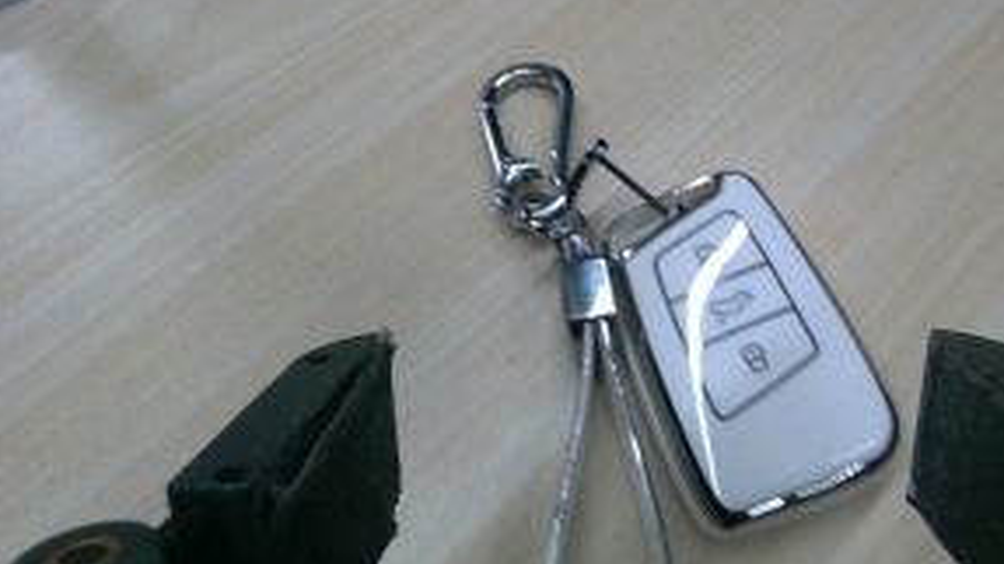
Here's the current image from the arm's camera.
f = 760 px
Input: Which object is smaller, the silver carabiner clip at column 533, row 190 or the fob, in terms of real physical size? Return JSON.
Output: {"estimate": "silver carabiner clip"}
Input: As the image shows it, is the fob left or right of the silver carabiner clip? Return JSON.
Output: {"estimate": "right"}
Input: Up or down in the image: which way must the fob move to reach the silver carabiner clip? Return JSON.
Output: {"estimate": "up"}
